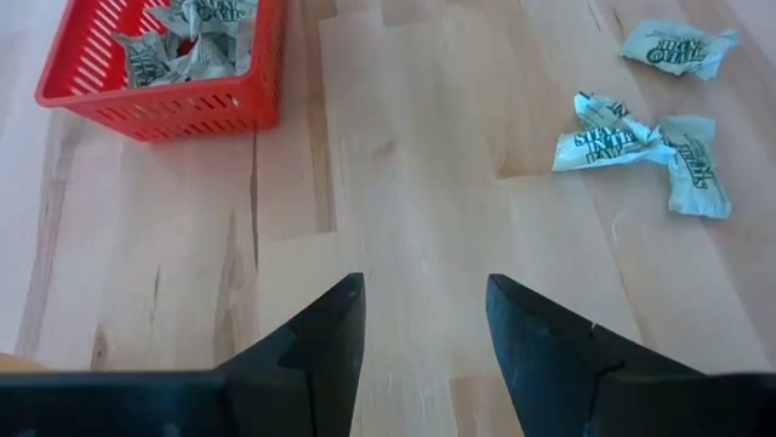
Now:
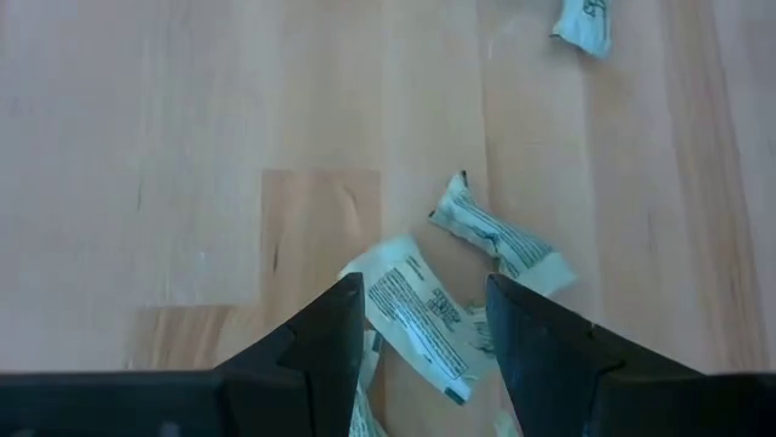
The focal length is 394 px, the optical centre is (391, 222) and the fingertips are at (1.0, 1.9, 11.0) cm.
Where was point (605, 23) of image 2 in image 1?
[719, 190]
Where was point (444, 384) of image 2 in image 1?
out of view
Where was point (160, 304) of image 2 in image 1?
out of view
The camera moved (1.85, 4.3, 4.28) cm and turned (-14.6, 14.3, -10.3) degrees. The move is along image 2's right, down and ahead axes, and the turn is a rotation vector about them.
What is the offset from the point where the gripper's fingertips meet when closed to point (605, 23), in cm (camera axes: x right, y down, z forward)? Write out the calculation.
In image 1: (719, 190)
Lens distortion: small
With the camera's turn undone = (719, 190) rotated by (14.6, -14.3, 10.3) degrees = (595, 143)
Parallax in y = 143 - 23 = 120 px
Pixels from centre = 143 - 222 = -79 px
Depth = (focal length * move down - pixels from centre * move ahead) / parallax = (394 * 4.3 - (-79) * 4.28) / 120 = (1694.2 - (-338.12)) / 120 = 2032.32 / 120 = 16.9 cm
Right of the camera = (x - centre x) * depth / focal length = (605 - 391) * 16.9 / 394 = 9.2 cm
Down from the camera = (y - centre y) * depth / focal length = (23 - 222) * 16.9 / 394 = -8.5 cm
Offset = (right, down, depth) - fingertips = (9.2, -8.5, 16.9) - (1.0, 1.9, 11.0) = (8.2, -10.4, 5.9) cm
If I closed now, would that point be between the fingertips? no
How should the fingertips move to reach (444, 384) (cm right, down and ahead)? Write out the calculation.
In image 1: out of view, so can't triangulate
Depth by eye ≈ 13.5 cm
Right of the camera = (x - centre x) * depth / focal length = (444 - 391) * 13.5 / 394 = 1.8 cm
Down from the camera = (y - centre y) * depth / focal length = (384 - 222) * 13.5 / 394 = 5.6 cm
Offset = (right, down, depth) - fingertips = (1.8, 5.6, 13.5) - (1.0, 1.9, 11.0) = (0.8, 3.7, 2.5) cm
If I closed now, would that point be between the fingertips? no
